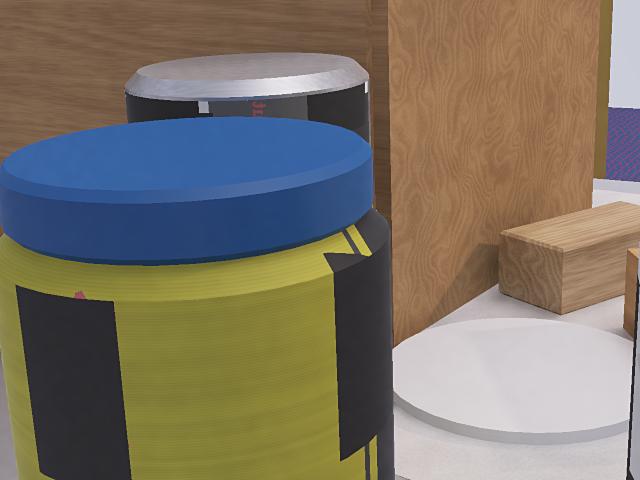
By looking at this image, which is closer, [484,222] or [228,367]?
[228,367]

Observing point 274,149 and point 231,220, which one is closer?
point 231,220

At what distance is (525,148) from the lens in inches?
17.48

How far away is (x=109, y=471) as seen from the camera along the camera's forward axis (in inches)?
8.00

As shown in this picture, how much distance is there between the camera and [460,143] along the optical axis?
39.5 centimetres

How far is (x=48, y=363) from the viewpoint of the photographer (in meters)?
0.20

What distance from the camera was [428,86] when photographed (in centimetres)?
37.0

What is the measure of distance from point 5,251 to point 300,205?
0.213 feet

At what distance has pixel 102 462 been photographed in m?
0.20

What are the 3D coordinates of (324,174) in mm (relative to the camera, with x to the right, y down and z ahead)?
(1, -13, 202)

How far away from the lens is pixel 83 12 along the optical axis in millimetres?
424

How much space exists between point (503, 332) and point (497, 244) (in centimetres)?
6.7

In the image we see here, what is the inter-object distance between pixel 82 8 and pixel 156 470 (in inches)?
10.72

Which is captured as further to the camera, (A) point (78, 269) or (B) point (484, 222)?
(B) point (484, 222)

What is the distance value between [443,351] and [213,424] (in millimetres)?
176

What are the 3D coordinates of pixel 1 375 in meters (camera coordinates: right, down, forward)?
(-0.114, 0.049, 0.367)

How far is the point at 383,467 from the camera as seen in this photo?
9.09 inches

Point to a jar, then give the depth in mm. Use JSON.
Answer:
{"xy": [197, 303], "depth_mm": 191}
